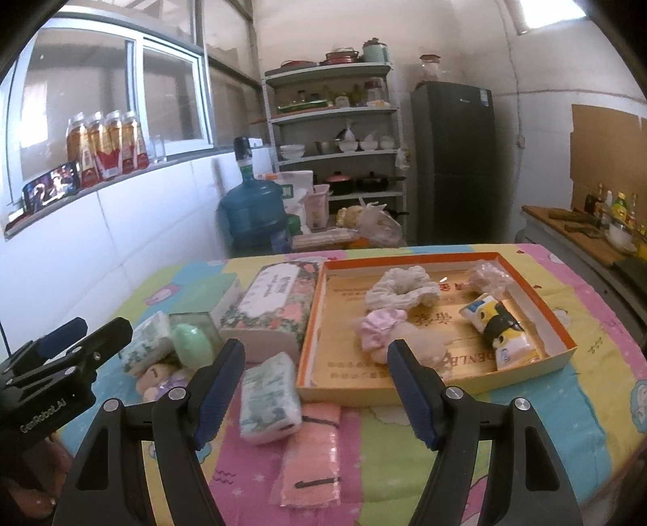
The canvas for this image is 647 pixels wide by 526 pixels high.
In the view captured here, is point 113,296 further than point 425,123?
No

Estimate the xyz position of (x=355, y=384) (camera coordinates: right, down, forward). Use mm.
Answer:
(35, 101, 220)

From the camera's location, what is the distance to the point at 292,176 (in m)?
1.237

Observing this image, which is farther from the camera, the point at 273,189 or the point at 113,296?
the point at 273,189

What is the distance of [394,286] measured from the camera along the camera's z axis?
31.5 cm

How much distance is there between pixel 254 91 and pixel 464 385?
2414 millimetres

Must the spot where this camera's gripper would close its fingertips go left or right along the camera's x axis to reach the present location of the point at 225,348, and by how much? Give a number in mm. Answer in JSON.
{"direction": "left", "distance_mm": 42}

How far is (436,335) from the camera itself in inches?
8.19

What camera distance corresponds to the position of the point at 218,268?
49.6 cm

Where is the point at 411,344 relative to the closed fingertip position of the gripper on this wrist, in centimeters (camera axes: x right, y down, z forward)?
(8.1, 2.3, 7.5)

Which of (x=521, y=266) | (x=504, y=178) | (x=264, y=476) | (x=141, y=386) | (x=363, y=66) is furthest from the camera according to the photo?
(x=504, y=178)

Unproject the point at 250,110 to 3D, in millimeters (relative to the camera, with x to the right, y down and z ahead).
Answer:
(-594, -1467, 1784)

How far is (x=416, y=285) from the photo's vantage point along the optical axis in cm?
30.5

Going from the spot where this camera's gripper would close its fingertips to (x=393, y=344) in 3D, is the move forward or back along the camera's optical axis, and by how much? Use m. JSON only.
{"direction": "back", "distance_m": 0.023}

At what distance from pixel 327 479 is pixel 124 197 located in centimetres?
67.3

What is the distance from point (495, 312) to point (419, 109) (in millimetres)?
1946

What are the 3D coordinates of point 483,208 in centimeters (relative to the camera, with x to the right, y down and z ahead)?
(129.9, -53.4, 159.7)

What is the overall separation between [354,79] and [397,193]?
1097 mm

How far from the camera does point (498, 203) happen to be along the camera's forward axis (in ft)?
5.118

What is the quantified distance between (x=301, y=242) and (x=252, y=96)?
1.703 m

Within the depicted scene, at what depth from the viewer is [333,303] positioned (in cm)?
33.6

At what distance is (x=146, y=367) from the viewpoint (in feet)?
0.687

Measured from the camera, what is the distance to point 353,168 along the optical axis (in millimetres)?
1984

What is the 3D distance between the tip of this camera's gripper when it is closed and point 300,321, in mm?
121

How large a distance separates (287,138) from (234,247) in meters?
1.379

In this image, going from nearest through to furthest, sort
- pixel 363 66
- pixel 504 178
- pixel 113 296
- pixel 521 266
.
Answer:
pixel 521 266 < pixel 113 296 < pixel 363 66 < pixel 504 178

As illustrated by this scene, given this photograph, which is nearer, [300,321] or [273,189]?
[300,321]
